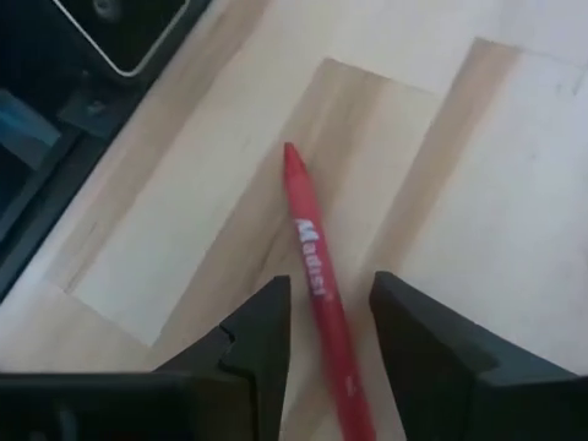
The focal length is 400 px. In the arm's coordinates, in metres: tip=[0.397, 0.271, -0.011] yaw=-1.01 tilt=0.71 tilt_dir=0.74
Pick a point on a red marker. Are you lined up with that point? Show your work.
Red marker: at (317, 272)
Spot straight below the gripper: (333, 291)
Error right in the image ~ -0.004 m
Error up in the image ~ 0.005 m
Image right, in the arm's axes = (cos(yaw), sin(yaw)) = (cos(-1.01), sin(-1.01)) = (0.532, -0.847)
Image up, in the arm's axes = (-sin(yaw), cos(yaw)) = (0.847, 0.532)
Move = error right * image right + error up * image up = -0.004 * (0.532, -0.847) + 0.005 * (0.847, 0.532) = (0.002, 0.006) m
Target = tip + move = (0.397, 0.271) + (0.002, 0.006) = (0.399, 0.277) m
Length of the move = sqrt(0.002**2 + 0.006**2) = 0.006 m
Lined up (within 0.02 m)? 0.006 < 0.02, so yes
